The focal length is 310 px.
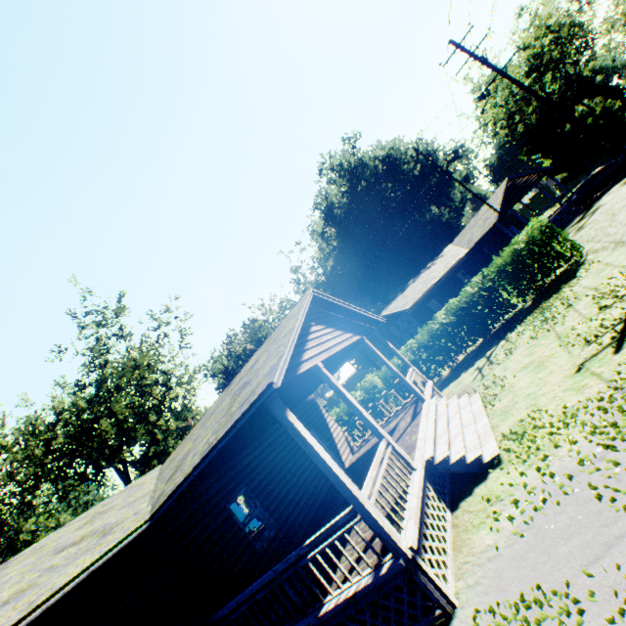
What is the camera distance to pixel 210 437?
6574 millimetres

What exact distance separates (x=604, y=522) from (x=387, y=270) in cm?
4197

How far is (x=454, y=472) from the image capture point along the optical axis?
327 inches

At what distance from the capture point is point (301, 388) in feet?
33.8

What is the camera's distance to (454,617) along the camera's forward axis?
15.7 ft

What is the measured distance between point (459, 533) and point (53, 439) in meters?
37.3

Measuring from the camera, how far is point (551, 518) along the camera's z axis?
4.82 meters

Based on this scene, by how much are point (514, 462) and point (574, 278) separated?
10.8 m

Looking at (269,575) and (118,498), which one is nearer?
(269,575)

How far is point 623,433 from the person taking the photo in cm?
499

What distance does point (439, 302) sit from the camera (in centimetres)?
2998

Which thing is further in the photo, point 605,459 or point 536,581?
point 605,459

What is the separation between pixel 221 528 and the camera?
8516 mm

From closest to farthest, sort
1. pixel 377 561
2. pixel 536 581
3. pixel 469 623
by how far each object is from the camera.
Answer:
1. pixel 536 581
2. pixel 469 623
3. pixel 377 561

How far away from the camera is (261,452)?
11.5 m

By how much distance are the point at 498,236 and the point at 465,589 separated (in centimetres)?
3666

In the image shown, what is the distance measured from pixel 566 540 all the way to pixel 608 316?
679 cm

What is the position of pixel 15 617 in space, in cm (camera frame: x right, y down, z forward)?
(-432, 442, 454)

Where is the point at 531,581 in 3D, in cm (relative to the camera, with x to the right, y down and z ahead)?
(299, 367, 428)

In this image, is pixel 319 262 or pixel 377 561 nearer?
pixel 377 561

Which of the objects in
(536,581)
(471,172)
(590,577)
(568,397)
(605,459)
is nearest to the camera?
(590,577)

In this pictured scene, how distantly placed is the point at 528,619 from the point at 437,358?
1567cm

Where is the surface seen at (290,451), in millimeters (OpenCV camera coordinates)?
(-881, 5538, 12523)
